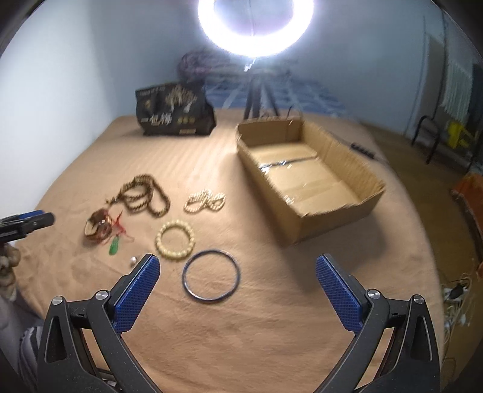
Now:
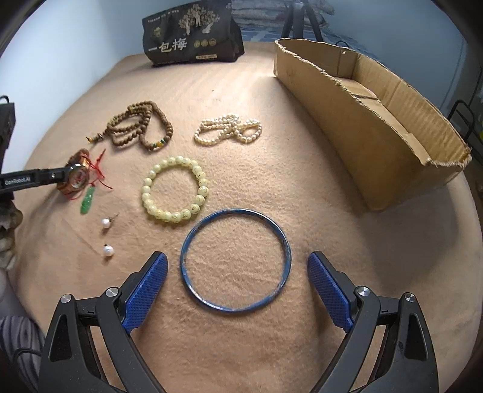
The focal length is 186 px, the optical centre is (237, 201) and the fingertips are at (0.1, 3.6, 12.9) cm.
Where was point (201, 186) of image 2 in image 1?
[191, 238]
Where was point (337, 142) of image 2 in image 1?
[270, 206]
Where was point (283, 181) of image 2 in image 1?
[237, 233]
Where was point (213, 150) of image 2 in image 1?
[196, 216]
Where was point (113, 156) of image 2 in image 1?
[129, 217]
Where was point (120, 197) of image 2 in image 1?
[141, 244]
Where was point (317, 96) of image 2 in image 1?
[257, 178]
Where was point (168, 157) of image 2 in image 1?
[169, 221]
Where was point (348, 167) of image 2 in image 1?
[277, 220]
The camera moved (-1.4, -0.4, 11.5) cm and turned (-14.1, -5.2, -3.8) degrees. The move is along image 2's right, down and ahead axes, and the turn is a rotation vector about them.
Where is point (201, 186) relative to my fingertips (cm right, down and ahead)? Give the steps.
Match in image 1: (191, 238)
Lens distortion: small
Without the rotation = (191, 238) rotated by (14.1, 5.2, 3.8) degrees = (208, 189)
Parallax in x = 208 - 201 = 7 px, too small to triangulate
Depth ≈ 13.9 cm
Right of the camera = (x - centre x) × depth / focal length = (201 - 237) × 13.9 / 186 = -2.7 cm
Down from the camera = (y - centre y) × depth / focal length = (186 - 201) × 13.9 / 186 = -1.1 cm
Offset = (right, down, depth) - fingertips = (-2.7, -1.1, 13.9) - (0.1, 3.6, 12.9) = (-2.8, -4.7, 1.0) cm
Between the fingers? no
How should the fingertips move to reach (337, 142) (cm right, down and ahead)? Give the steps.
Match in image 1: (270, 206)
Lens distortion: too large to triangulate
Depth ≈ 13.8 cm
Right of the camera ≈ 8.6 cm
Down from the camera ≈ -5.0 cm
Offset = (right, down, depth) - fingertips = (8.6, -5.0, 13.8) - (0.1, 3.6, 12.9) = (8.5, -8.6, 0.9) cm
Between the fingers? no
